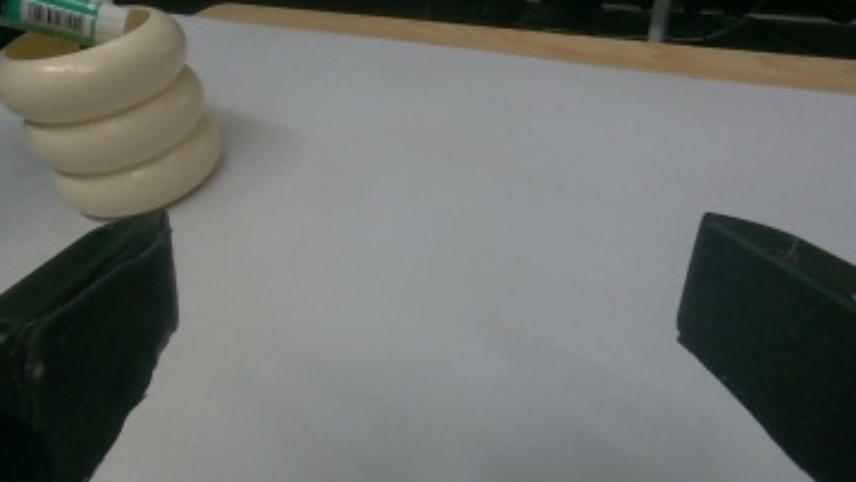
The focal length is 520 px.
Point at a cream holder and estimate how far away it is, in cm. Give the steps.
Pixel: (108, 103)
Opposite edges: (29, 144), (199, 82)
Apparent size = √((199 - 29)² + (144 - 82)²) = 181 px
True size ≈ 9.6 cm
Distance = focal length · true size / apparent size = 520 · 9.6 / 181 = 27.6 cm
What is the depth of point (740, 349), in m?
0.07
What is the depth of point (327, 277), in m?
0.25
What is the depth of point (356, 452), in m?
0.18
